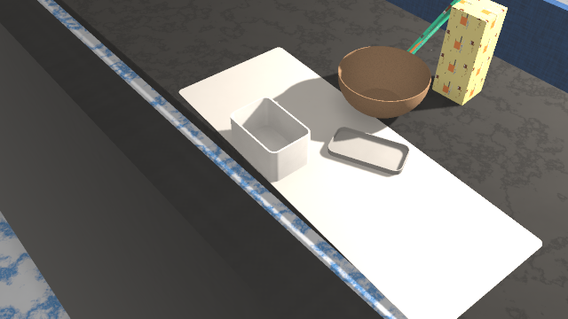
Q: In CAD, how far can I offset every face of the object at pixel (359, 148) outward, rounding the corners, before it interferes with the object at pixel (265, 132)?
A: 0.039 meters
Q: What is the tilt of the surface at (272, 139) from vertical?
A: 90°
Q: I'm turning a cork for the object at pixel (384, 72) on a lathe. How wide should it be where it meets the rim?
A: 0.169 meters
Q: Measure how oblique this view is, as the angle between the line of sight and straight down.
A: 44°
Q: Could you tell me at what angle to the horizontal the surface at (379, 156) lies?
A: 0°
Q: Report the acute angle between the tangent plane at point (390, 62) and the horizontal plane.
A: 69°
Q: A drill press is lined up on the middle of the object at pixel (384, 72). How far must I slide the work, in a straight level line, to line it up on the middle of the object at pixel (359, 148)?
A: 0.141 meters
